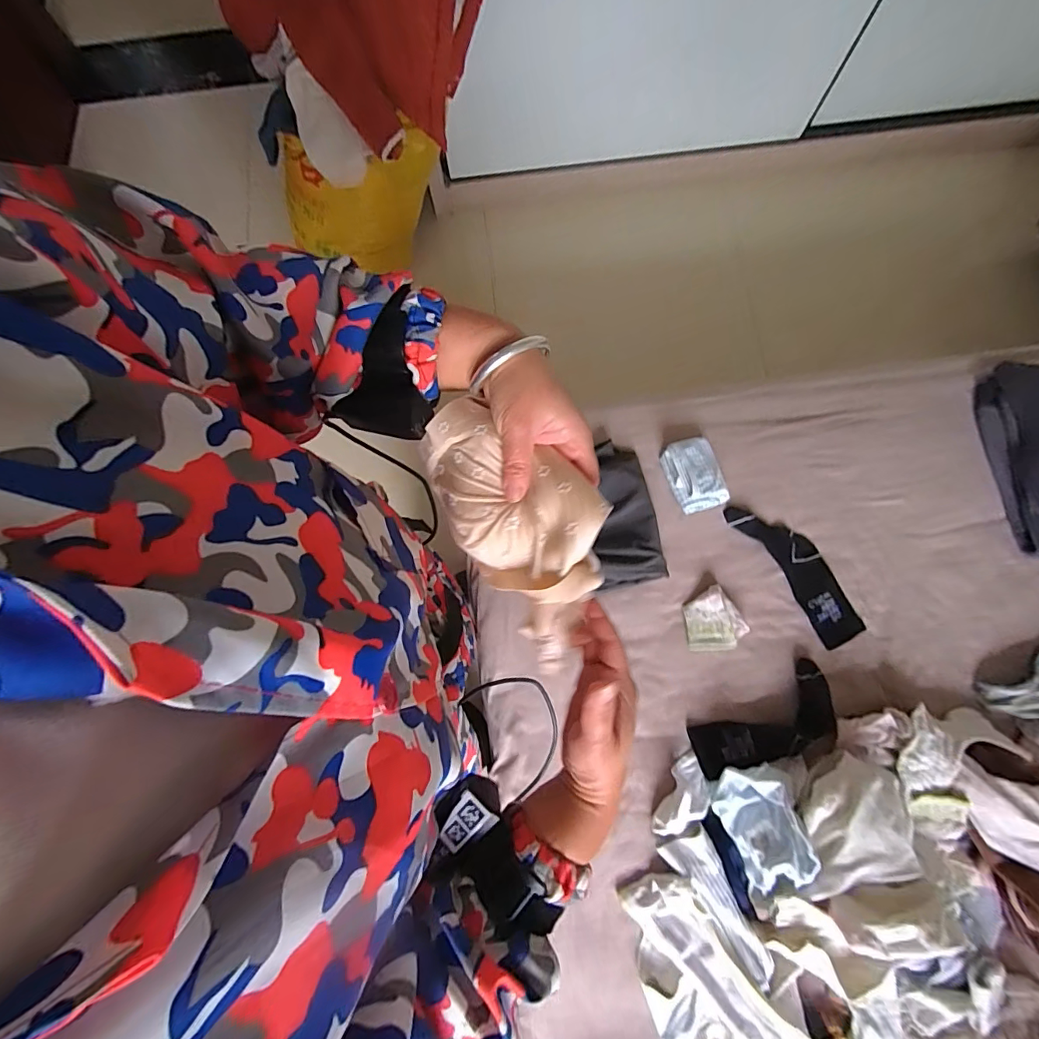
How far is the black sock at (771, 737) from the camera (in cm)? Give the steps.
Endpoints: (700, 769), (830, 688)
Actual span ~ 23.9 cm
Span in the image = sqrt((830 - 700)**2 + (769 - 688)**2) = 153 px
Focal length ~ 460 px
Depth = focal length * actual span / span in the image = 460 * 23.9 / 153 = 71.9 cm
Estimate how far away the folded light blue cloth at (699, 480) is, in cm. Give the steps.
Endpoints: (680, 439), (707, 510)
Actual span ~ 13.4 cm
Span in the image = sqrt((707 - 680)**2 + (510 - 439)**2) = 76 px
Depth = focal length * actual span / span in the image = 460 * 13.4 / 76 = 81.1 cm
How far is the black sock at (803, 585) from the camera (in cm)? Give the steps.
Endpoints: (731, 503), (843, 646)
Actual span ~ 31.5 cm
Span in the image = sqrt((843 - 731)**2 + (646 - 503)**2) = 182 px
Depth = focal length * actual span / span in the image = 460 * 31.5 / 182 = 79.6 cm
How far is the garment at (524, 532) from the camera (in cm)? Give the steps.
Endpoints: (447, 402), (584, 602)
Actual span ~ 18.6 cm
Span in the image = sqrt((584 - 447)**2 + (602 - 402)**2) = 242 px
Depth = focal length * actual span / span in the image = 460 * 18.6 / 242 = 35.4 cm
